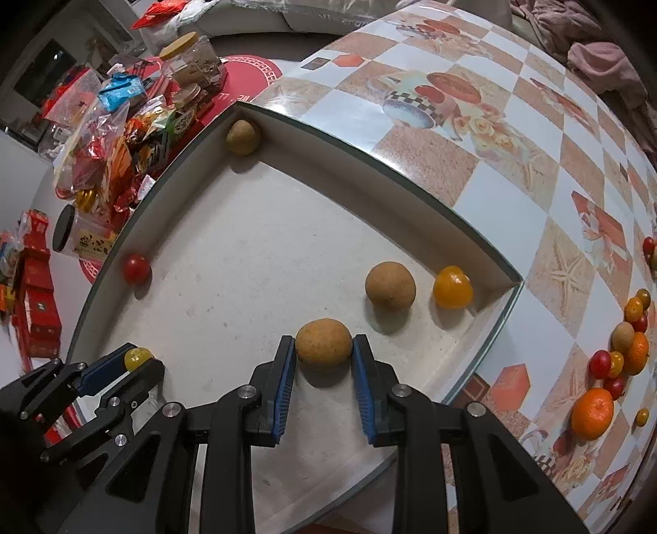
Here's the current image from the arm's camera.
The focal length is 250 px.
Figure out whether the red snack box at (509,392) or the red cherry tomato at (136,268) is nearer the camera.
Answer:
The red snack box
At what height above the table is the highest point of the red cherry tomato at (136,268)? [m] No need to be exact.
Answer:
Approximately 0.02m
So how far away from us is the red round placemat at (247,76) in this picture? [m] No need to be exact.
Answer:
Approximately 0.47m
